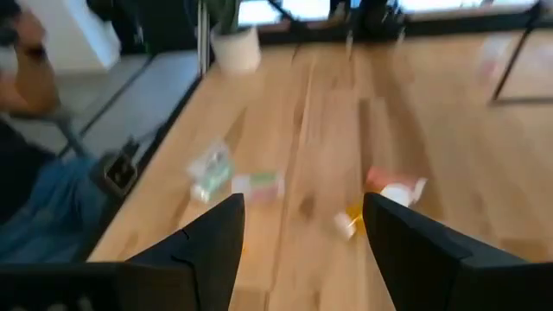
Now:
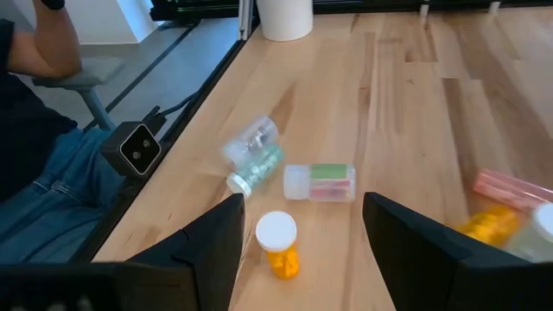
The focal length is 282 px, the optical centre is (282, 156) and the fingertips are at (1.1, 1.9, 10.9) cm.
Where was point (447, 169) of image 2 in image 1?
[351, 168]
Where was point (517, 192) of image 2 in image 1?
[394, 180]
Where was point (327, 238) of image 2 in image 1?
[264, 228]
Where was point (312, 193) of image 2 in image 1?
[253, 196]
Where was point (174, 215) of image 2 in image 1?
[151, 224]
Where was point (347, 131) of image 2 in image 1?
[284, 147]
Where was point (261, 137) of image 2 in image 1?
[217, 156]
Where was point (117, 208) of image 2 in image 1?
[102, 221]
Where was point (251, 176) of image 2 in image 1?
[210, 187]
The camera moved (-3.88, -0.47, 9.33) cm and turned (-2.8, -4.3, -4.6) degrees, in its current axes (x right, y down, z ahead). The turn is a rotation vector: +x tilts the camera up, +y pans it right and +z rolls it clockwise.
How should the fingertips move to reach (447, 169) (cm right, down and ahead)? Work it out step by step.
In image 1: (351, 168)
Lens distortion: small
Without the rotation = (351, 168) rotated by (2.8, 4.3, 4.6) degrees = (373, 161)
Shift in x = 373 − 447 = -74 px
Pixels from centre = 373 − 282 = 91 px
Depth = (focal length × move right − pixels from centre × move ahead) / shift = (282 × (-3.88) − 91 × 9.33) / (-74) = (-1094.16 − 849.03) / (-74) = -1943.19 / (-74) = 26.3 cm
Right of the camera = (x − centre x) × depth / focal length = (447 − 282) × 26.3 / 282 = 15.4 cm
Down from the camera = (y − centre y) × depth / focal length = (169 − 156) × 26.3 / 282 = 1.2 cm
From the fingertips = (right, down, depth) − fingertips = (15.4, 1.2, 26.3) − (1.1, 1.9, 10.9) = (14.3, -0.7, 15.4) cm
Is that point where the fingertips would close? no
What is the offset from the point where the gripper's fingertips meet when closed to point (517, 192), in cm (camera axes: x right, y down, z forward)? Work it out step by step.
In image 1: (394, 180)
Lens distortion: small
Without the rotation = (394, 180) rotated by (2.8, 4.3, 4.6) degrees = (417, 177)
Shift in x = 417 − 517 = -100 px
Pixels from centre = 417 − 282 = 135 px
Depth = (focal length × move right − pixels from centre × move ahead) / shift = (282 × (-3.88) − 135 × 9.33) / (-100) = (-1094.16 − 1259.55) / (-100) = -2353.71 / (-100) = 23.5 cm
Right of the camera ≈ 19.8 cm
Down from the camera ≈ 3.0 cm
From the fingertips = (right, down, depth) − fingertips = (19.8, 3.0, 23.5) − (1.1, 1.9, 10.9) = (18.7, 1.1, 12.6) cm
Is that point where the fingertips would close? no
